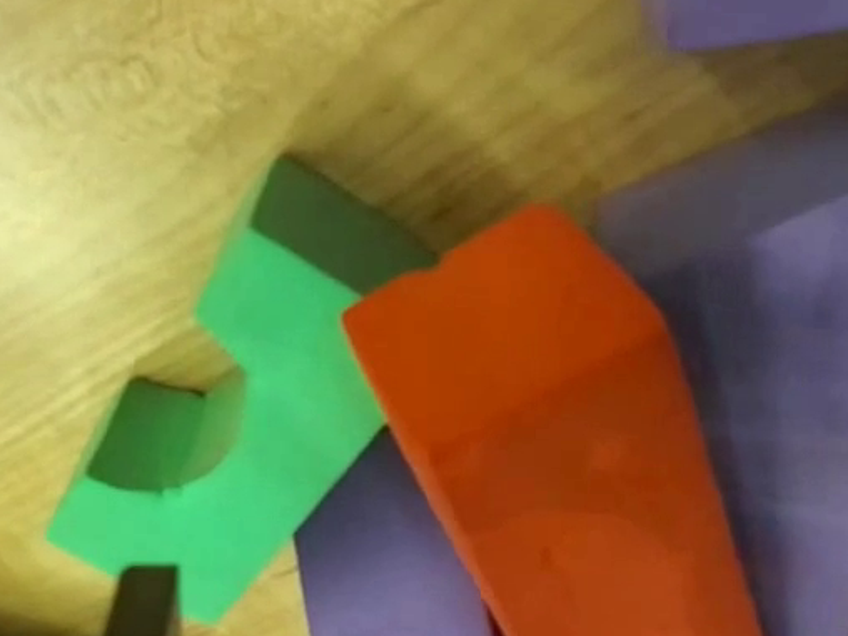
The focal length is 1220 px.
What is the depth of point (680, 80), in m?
0.199
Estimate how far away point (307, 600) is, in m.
0.235
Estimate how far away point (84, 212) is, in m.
0.225
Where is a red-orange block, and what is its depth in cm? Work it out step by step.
Location: (513, 344)
Opposite edges: (497, 619), (722, 506)
Apparent span = √((722 - 497)² + (619 - 506)²) = 252 px
Actual span ≈ 3.6 cm
Depth = focal length × actual span / apparent span = 1220 × 3.6 / 252 = 17.4 cm
